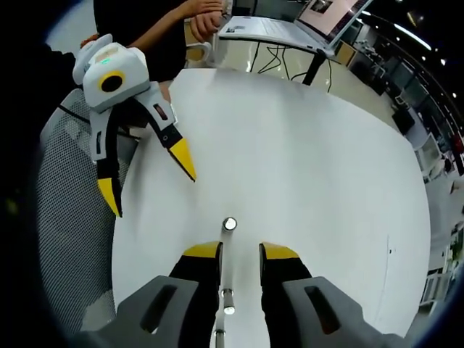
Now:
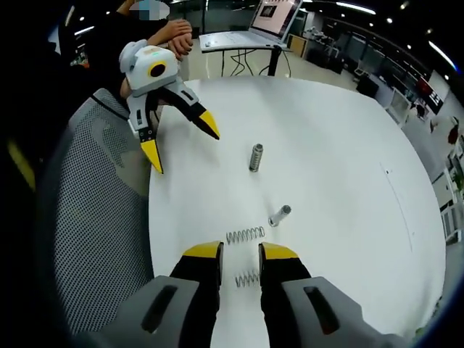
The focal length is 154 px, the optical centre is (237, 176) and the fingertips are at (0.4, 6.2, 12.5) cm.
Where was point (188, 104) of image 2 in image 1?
[159, 126]
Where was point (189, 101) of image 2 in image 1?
[161, 121]
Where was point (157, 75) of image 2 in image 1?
[113, 90]
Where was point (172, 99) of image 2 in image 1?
[143, 115]
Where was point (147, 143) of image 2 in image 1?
[103, 180]
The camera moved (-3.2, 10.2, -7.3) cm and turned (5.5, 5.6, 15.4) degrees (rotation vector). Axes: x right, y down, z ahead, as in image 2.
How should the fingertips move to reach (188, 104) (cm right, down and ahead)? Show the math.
Same point in image 1: (159, 126)
Lens distortion: too large to triangulate
Depth by eye ≈ 21.2 cm
Right of the camera ≈ -7.6 cm
Down from the camera ≈ -11.3 cm
Offset = (right, down, depth) − fingertips = (-7.6, -11.3, 21.2) − (0.4, 6.2, 12.5) = (-8.0, -17.5, 8.7) cm
Between the fingers? no
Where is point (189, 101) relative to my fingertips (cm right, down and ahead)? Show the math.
Same point in image 1: (161, 121)
Lens distortion: too large to triangulate
Depth by eye ≈ 21.3 cm
Right of the camera ≈ -7.6 cm
Down from the camera ≈ -11.9 cm
Offset = (right, down, depth) − fingertips = (-7.6, -11.9, 21.3) − (0.4, 6.2, 12.5) = (-8.0, -18.1, 8.8) cm
Between the fingers? no
